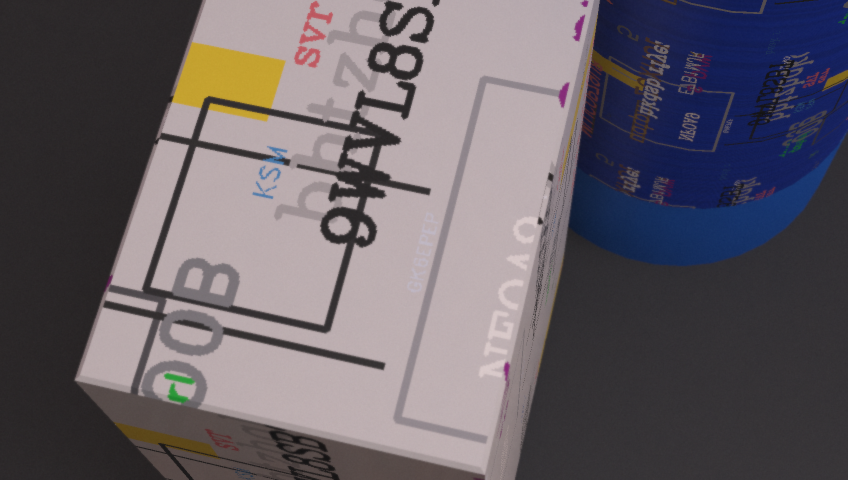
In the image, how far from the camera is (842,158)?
1.332 ft

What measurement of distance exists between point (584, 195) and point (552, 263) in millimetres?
64

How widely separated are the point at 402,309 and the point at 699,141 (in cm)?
12.2

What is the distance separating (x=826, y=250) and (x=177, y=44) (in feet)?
0.626

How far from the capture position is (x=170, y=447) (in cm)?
25.6

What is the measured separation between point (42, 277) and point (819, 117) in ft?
0.685

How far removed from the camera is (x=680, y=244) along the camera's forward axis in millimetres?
382

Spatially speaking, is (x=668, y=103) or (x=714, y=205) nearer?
(x=668, y=103)

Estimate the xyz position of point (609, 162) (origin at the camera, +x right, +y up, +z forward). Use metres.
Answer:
(0.044, 0.018, 0.350)

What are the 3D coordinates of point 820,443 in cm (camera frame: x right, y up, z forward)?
(10.1, -5.2, 37.8)

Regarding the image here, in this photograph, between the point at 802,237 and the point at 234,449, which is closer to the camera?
the point at 234,449

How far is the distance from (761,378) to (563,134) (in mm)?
170

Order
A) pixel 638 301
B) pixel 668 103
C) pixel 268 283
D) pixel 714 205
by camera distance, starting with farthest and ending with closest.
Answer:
pixel 638 301 → pixel 714 205 → pixel 668 103 → pixel 268 283

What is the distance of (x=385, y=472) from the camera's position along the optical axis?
0.232m

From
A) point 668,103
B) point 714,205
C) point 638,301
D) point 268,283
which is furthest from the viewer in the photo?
point 638,301

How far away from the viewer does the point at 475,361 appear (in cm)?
22.2

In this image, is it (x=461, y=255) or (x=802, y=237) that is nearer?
(x=461, y=255)

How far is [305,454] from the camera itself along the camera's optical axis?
9.19 inches

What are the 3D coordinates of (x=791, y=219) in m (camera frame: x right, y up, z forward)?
(0.098, 0.005, 0.396)

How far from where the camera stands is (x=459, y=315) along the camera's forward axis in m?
0.224

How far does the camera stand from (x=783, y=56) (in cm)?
28.9

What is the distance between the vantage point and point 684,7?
0.276 meters

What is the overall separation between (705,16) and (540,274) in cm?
5.9
